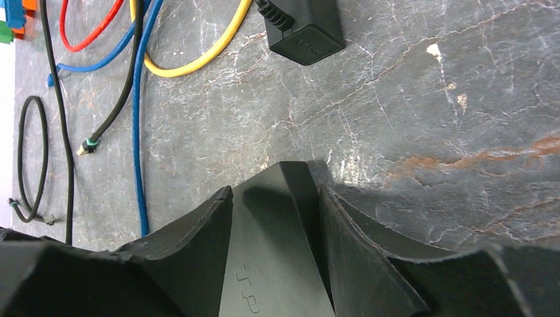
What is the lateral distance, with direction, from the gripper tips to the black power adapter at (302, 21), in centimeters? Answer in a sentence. The side offset from the fingertips to the black power adapter at (302, 21) works out to 1.1 centimeters to the right.
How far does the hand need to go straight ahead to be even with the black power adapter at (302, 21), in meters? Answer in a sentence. Ignoring sideways offset, the black power adapter at (302, 21) is ahead of the fingertips along the gripper's axis by 0.042 meters.
